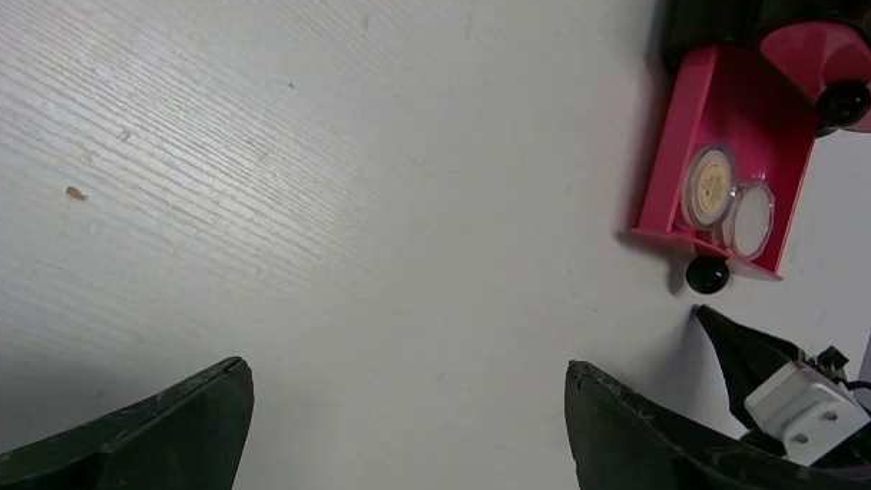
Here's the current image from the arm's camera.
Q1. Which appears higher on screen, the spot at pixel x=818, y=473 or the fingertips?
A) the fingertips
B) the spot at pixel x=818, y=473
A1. A) the fingertips

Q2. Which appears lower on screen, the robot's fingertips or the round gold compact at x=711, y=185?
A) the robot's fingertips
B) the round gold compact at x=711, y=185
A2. A) the robot's fingertips

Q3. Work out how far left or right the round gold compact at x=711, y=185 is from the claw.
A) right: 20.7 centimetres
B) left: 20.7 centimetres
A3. A) right: 20.7 centimetres

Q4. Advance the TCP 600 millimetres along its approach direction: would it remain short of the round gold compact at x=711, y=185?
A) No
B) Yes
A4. A) No

